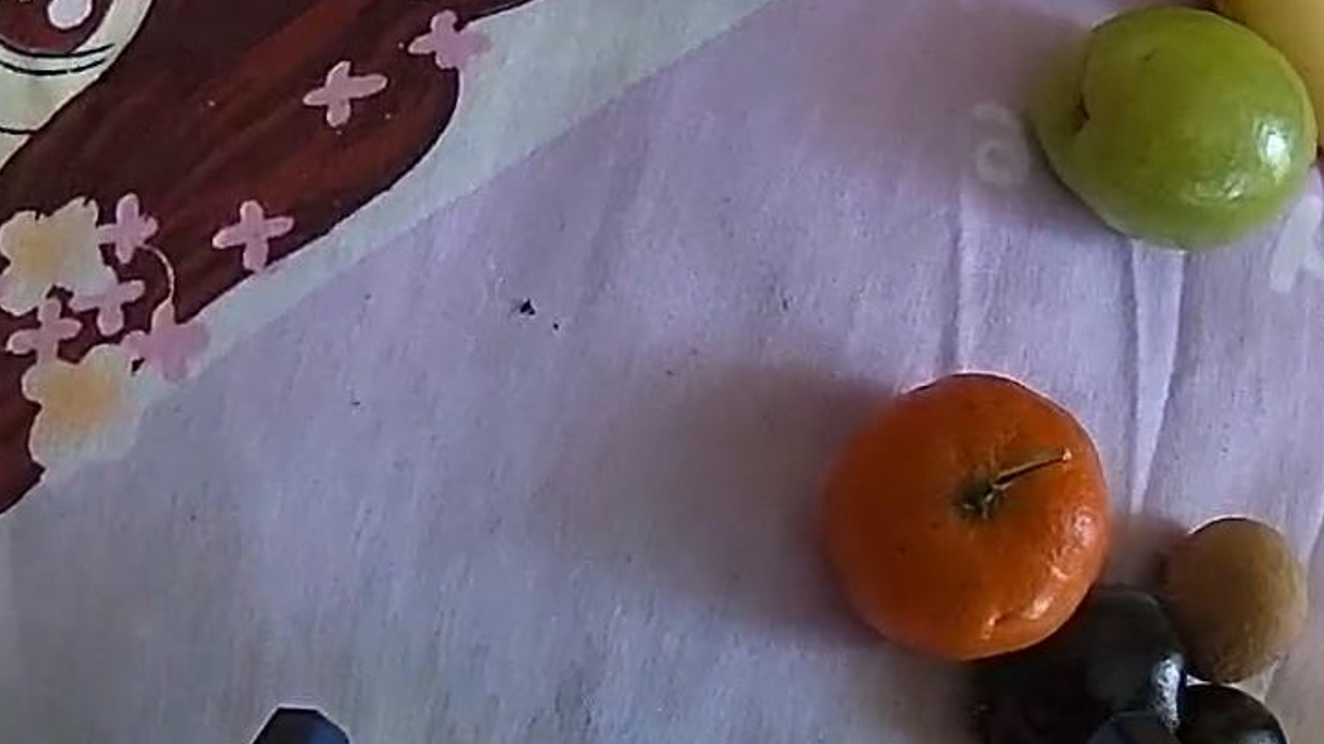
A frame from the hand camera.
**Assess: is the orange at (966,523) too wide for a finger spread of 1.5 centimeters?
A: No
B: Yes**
B

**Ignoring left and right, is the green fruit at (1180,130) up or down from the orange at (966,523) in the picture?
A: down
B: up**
B

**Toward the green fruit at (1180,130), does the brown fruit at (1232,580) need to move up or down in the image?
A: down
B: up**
B

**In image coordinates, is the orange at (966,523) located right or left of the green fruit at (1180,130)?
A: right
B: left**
B

